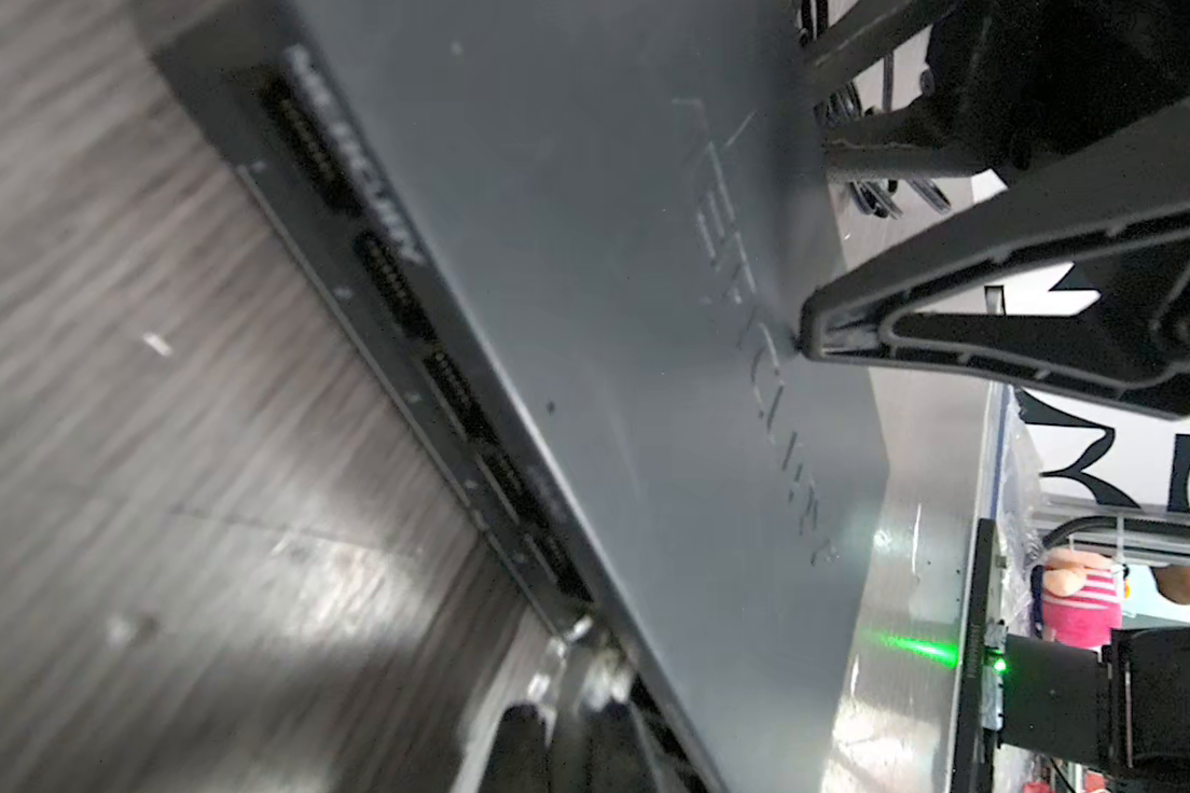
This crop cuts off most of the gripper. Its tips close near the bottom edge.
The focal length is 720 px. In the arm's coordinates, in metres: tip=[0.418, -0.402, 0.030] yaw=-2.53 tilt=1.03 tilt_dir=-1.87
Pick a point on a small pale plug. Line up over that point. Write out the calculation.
Small pale plug: pixel (582, 657)
Where the gripper would land: (485, 732)
Offset right in the image ≈ 0.003 m
Offset up in the image ≈ 0.011 m
Image right, in the arm's axes = (cos(yaw), sin(yaw)) = (cos(-2.53), sin(-2.53)) = (-0.819, -0.574)
Image up, in the arm's axes = (-sin(yaw), cos(yaw)) = (0.574, -0.819)
Move = offset right × image right + offset up × image up = 0.003 × (-0.819, -0.574) + 0.011 × (0.574, -0.819) = (0.004, -0.011) m
Target = tip + move = (0.418, -0.402) + (0.004, -0.011) = (0.422, -0.413) m
Length of the move = √(0.004² + (-0.011)²) = 0.012 m
Lined up already (within 0.02 m)? 0.012 < 0.02, so yes
